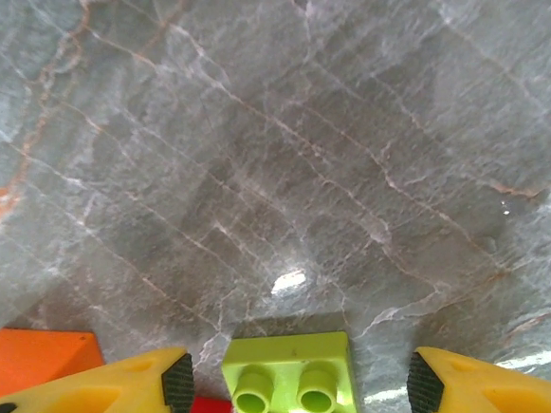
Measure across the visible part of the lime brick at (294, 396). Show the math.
Actual span ≈ 2.9 cm
Edge pixels: (233, 401), (354, 393)
Span in the image = √((354 − 233)² + (401 − 393)²) = 121 px
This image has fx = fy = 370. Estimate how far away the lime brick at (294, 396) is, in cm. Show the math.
Depth = focal length × actual span / span in the image = 370 × 2.9 / 121 = 8.9 cm
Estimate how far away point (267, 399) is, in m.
0.087
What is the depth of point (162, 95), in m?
0.076
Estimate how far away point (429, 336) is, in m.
0.090
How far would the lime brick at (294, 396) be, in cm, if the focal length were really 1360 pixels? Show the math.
Depth = focal length × actual span / span in the image = 1360 × 2.9 / 121 = 32.6 cm
